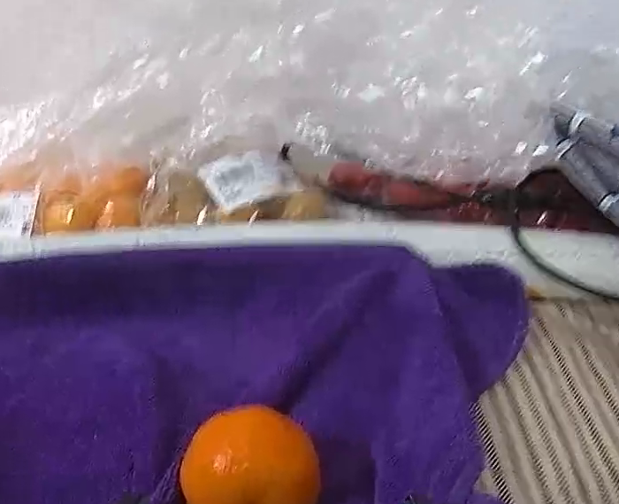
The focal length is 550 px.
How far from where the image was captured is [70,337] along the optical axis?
0.769ft

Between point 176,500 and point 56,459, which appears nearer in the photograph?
point 176,500

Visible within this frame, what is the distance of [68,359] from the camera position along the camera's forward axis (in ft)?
0.727

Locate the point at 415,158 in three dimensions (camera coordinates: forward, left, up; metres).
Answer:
(0.286, -0.056, 0.051)

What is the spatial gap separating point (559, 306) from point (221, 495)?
202 mm

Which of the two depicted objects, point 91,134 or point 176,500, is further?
point 91,134

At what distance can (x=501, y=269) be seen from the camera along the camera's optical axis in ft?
0.729

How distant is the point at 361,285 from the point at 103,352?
4.50 inches

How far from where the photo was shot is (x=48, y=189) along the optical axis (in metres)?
0.320

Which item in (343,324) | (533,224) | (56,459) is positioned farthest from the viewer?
(533,224)

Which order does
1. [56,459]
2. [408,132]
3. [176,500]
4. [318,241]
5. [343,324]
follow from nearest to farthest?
[176,500]
[56,459]
[343,324]
[318,241]
[408,132]

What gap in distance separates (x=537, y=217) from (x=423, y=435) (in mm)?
179

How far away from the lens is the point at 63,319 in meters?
0.242

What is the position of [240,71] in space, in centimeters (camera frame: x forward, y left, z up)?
(34.6, 4.3, 12.1)

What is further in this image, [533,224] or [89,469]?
[533,224]

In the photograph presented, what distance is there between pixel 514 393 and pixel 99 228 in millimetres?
233

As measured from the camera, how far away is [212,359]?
0.706 ft

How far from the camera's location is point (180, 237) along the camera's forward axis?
25.6 cm

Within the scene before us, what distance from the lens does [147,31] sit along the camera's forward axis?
14.05 inches

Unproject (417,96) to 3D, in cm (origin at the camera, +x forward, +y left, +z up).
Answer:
(33.4, -6.8, 10.1)

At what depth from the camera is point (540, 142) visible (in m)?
0.268

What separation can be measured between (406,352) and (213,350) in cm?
8.0

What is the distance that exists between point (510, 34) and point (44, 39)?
32.4cm
